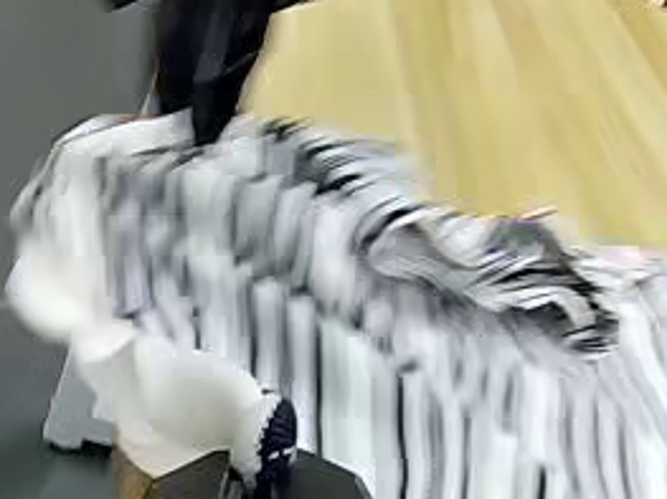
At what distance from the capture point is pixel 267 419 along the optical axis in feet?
0.30

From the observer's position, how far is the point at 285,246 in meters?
0.23

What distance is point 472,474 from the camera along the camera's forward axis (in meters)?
0.19

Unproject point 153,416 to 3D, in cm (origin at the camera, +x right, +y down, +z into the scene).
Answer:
(-2.4, 2.2, 10.0)

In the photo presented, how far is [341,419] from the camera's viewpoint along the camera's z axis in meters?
0.19

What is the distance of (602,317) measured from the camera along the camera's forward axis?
27.4 centimetres

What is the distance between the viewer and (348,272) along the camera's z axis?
22.9cm

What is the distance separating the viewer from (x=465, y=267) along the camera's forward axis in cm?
25.3

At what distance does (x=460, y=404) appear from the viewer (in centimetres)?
21.0
